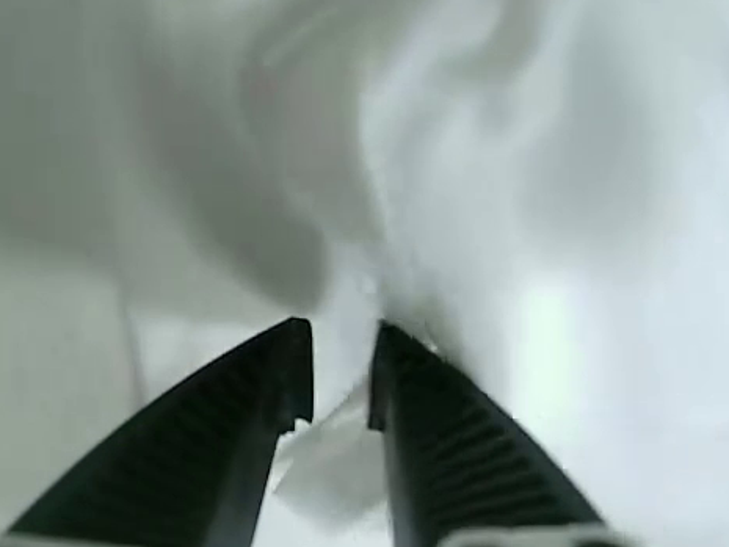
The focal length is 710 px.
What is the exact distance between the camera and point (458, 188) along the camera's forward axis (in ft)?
0.408

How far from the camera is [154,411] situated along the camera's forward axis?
0.343ft

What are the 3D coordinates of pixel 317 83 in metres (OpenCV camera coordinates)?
(-0.008, -0.031, 0.114)

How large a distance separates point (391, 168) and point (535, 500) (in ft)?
0.189

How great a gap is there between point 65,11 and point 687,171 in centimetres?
10.1

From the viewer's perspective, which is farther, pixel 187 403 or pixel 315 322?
pixel 315 322

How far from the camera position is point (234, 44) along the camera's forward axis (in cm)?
10.8

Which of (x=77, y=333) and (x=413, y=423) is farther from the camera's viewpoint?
(x=77, y=333)

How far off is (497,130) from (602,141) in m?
0.017

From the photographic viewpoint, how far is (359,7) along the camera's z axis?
10.6 centimetres

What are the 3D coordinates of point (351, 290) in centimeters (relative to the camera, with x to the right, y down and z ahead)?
(-0.2, 0.3, 13.2)

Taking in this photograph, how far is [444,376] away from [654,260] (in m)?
0.043

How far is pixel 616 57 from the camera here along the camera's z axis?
0.354 ft

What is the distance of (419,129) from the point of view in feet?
0.389

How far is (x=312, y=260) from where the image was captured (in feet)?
0.429

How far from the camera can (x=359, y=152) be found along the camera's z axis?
12.0 centimetres

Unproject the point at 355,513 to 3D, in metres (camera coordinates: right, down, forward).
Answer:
(-0.002, 0.053, 0.161)

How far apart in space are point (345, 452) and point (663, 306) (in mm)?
68

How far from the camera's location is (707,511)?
0.159 m

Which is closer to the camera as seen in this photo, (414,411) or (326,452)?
(414,411)

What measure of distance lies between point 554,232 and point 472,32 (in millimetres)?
39
